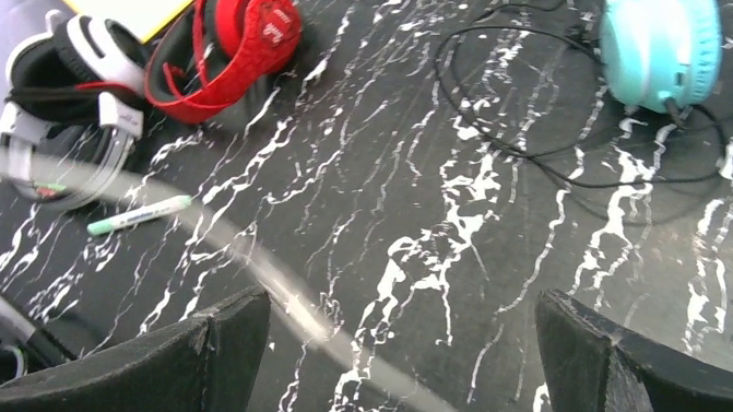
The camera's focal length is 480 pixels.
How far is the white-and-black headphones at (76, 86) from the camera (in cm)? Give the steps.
Actual span ≈ 20.4 cm
Edges: (54, 208), (89, 17)
Span in the image = sqrt((89 - 54)^2 + (208 - 17)^2) = 194 px
Distance from the camera = focal length * actual span / span in the image = 480 * 20.4 / 194 = 50.5 cm
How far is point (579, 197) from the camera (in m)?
0.33
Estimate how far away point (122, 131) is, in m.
0.50
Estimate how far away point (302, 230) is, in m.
0.40
